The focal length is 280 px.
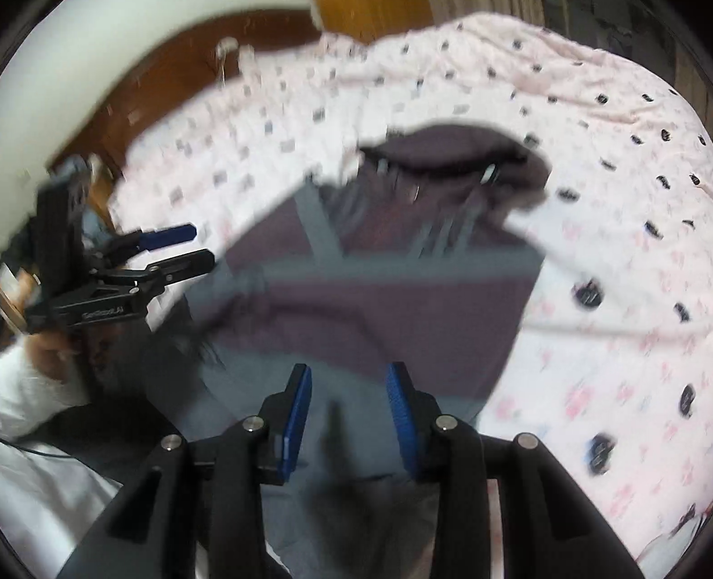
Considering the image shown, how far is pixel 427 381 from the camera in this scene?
169mm

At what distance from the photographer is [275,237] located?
0.264 meters

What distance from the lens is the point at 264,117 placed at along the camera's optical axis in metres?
0.641

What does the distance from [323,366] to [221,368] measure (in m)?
0.092

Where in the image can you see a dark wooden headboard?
(176, 72)

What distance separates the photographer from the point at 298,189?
297 millimetres

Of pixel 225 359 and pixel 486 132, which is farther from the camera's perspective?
pixel 486 132

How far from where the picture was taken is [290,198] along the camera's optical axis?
294mm

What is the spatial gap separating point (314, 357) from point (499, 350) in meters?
0.130

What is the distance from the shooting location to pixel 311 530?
0.424ft

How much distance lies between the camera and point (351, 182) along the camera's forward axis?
11.23 inches

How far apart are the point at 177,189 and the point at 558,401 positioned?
2.383 ft

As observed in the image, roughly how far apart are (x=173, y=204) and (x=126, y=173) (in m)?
0.608

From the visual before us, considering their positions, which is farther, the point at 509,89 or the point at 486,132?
the point at 509,89

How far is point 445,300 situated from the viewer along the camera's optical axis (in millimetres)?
197

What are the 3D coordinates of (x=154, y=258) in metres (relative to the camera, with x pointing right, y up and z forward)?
(-0.318, 0.052, 0.351)

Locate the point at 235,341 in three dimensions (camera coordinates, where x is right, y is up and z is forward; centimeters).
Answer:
(-10.3, -4.4, 21.8)

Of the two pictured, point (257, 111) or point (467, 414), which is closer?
point (467, 414)
